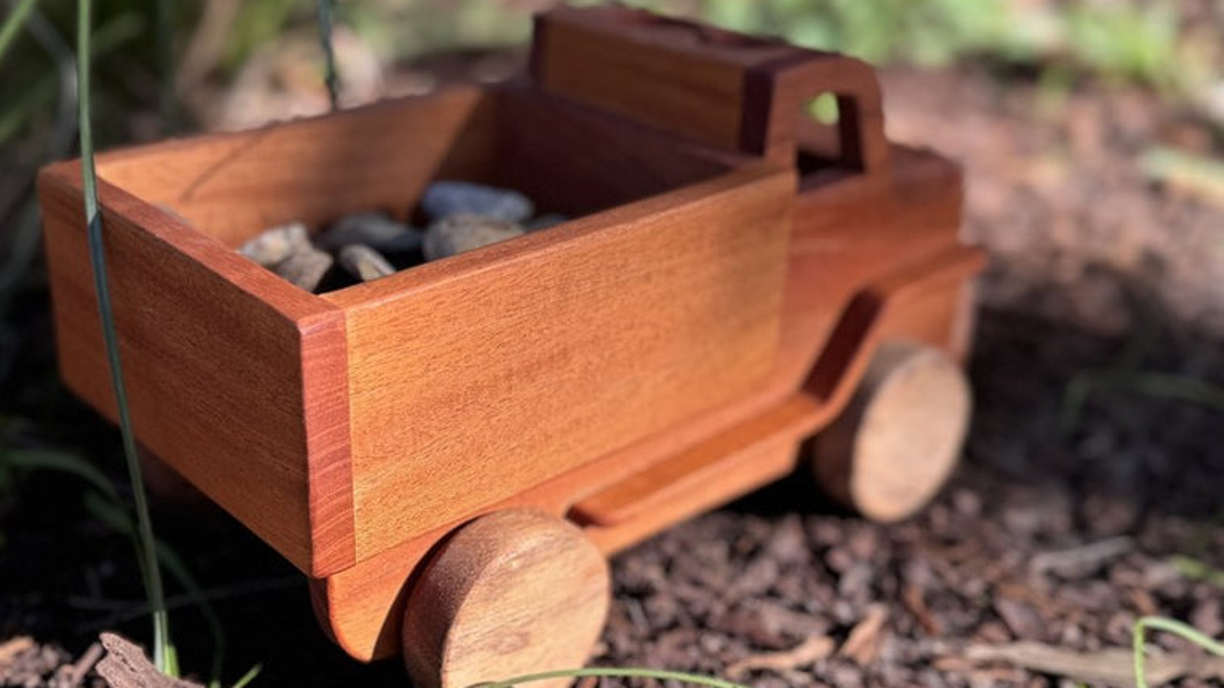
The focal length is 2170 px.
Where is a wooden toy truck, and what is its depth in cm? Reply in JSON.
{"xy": [538, 332], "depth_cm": 50.6}
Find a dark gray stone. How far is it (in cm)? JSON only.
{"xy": [476, 201], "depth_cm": 58.6}
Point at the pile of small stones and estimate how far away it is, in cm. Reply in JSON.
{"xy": [394, 238], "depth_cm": 56.3}
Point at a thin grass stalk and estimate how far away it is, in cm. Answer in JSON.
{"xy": [704, 680], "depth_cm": 50.9}
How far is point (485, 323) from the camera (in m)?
0.49
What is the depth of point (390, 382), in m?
0.48
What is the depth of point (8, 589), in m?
0.58
